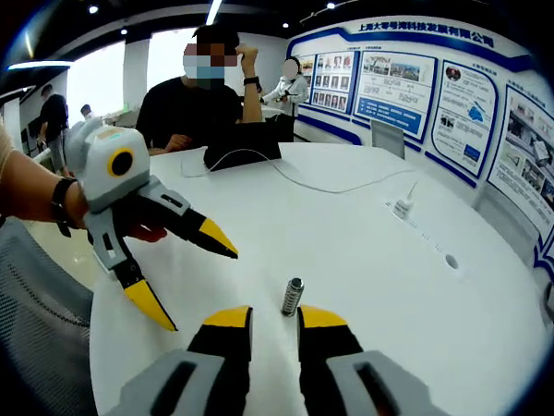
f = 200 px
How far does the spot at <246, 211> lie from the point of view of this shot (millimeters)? 346 millimeters
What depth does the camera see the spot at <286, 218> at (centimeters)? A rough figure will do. 34 centimeters
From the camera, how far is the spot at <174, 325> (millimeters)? 122 millimeters
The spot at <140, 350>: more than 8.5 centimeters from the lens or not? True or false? true
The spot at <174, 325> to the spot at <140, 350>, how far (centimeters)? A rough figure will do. 7 centimeters
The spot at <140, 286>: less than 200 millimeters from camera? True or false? true
